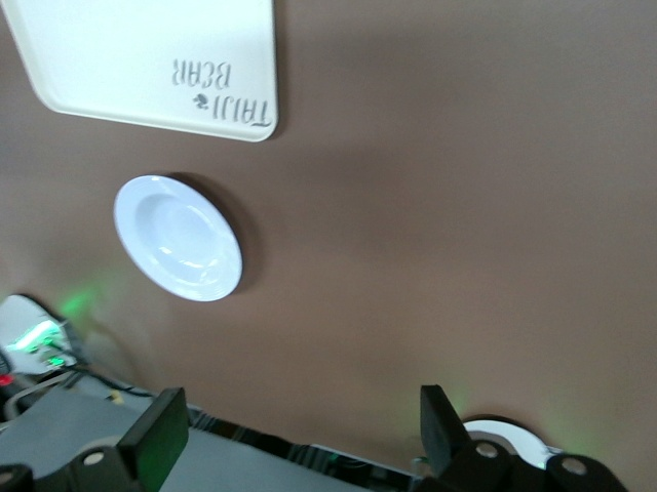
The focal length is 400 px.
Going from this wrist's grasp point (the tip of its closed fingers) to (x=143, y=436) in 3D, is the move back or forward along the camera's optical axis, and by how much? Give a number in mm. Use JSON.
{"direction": "back", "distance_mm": 49}

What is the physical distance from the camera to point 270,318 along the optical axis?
0.668 metres

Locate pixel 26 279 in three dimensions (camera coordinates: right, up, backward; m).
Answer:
(-0.693, -0.072, -0.894)

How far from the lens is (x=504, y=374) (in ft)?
1.826

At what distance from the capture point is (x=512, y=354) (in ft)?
1.749

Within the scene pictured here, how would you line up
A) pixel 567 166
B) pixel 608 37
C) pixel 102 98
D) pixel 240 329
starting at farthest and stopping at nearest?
pixel 240 329 > pixel 102 98 > pixel 567 166 > pixel 608 37

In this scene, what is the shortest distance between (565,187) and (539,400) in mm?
325

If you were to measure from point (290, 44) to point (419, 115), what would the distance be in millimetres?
158

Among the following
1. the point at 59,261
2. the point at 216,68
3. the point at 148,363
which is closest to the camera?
the point at 216,68

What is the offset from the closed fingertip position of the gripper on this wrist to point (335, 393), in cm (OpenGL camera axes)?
(1.8, -20.3, -55.2)

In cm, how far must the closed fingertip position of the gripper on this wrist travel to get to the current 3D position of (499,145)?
34.3

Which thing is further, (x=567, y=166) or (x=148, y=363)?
(x=148, y=363)

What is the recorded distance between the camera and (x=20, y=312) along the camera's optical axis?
905 millimetres

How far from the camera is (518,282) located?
47.5cm

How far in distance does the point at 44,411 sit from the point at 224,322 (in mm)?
561

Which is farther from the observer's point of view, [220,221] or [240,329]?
[240,329]

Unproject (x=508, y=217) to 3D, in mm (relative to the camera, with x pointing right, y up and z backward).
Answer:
(197, 33, -438)

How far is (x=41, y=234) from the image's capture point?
776 millimetres

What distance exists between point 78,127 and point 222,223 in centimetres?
27.4

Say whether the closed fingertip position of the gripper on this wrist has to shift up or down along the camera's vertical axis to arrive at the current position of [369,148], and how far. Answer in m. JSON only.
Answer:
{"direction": "up", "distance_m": 0.173}

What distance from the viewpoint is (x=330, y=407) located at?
74.4cm

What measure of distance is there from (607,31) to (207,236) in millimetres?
521

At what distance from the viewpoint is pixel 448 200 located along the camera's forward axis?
0.452 metres

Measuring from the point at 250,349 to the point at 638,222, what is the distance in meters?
0.607

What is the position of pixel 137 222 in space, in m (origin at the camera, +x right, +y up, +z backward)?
(-0.304, 0.039, -0.619)

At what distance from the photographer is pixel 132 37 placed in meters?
0.477
